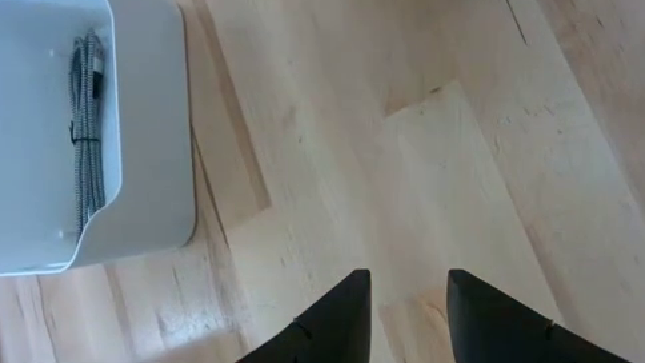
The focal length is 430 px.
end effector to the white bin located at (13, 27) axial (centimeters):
24
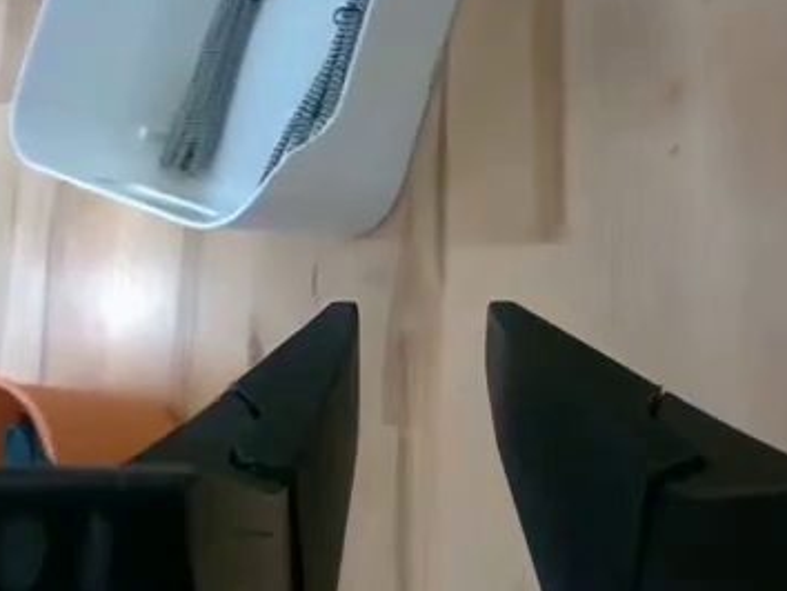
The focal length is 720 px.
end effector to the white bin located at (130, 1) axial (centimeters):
22
